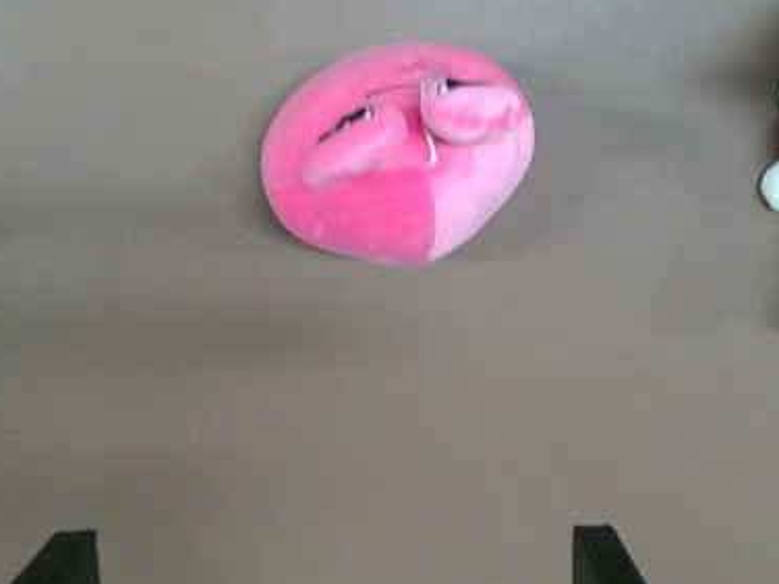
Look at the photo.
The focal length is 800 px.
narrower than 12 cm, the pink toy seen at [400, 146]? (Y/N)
N
